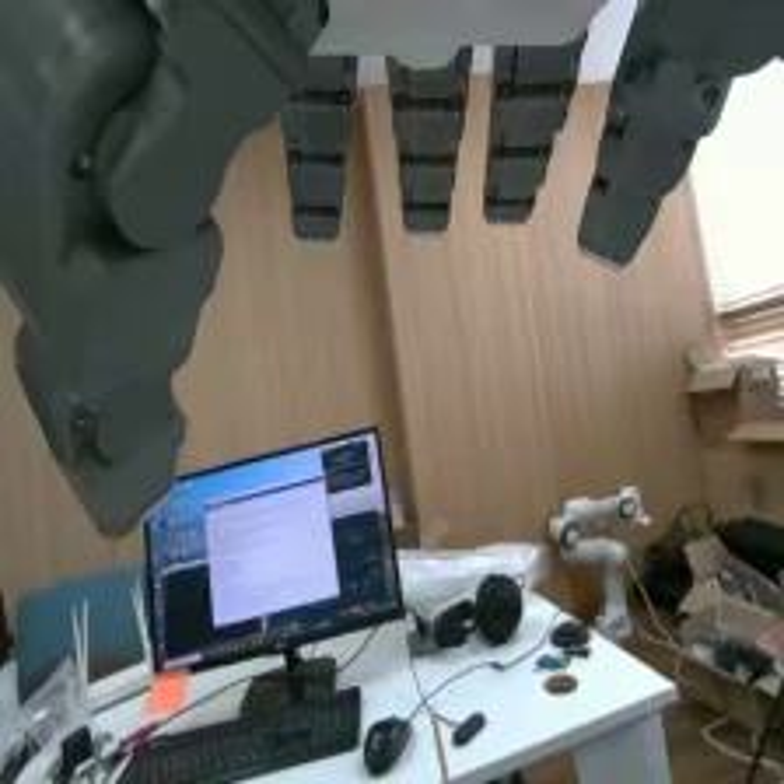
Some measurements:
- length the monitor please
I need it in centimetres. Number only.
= 52.9
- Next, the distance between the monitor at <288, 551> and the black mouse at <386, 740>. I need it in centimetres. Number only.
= 39.8
